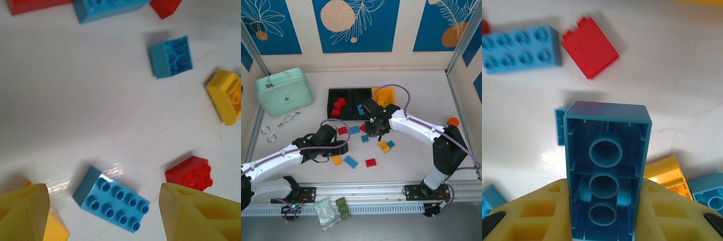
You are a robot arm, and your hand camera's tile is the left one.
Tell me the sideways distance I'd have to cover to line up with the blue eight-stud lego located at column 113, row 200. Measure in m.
right by 0.008 m
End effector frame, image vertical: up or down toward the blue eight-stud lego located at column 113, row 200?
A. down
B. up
A.
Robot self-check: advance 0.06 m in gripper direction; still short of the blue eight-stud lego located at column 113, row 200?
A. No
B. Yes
A.
